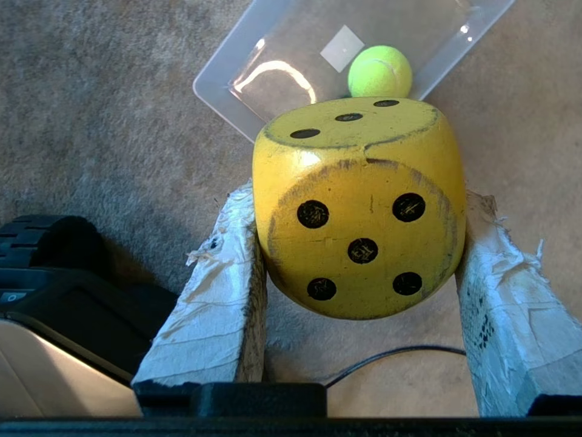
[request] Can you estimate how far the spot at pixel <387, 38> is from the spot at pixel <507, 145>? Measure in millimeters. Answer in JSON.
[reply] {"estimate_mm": 188}
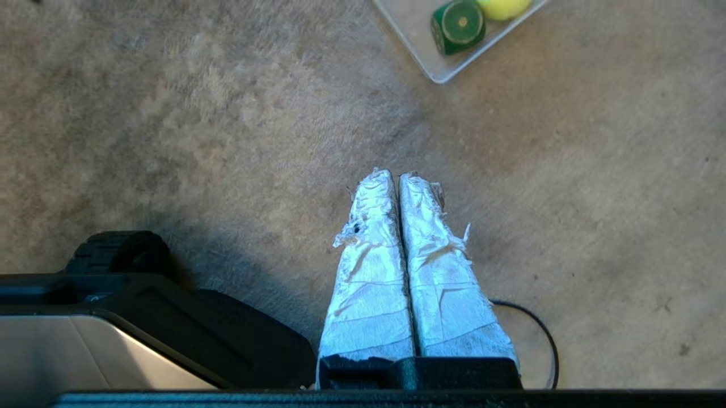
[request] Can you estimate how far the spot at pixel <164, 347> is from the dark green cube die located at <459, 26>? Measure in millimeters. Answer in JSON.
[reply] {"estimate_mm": 427}
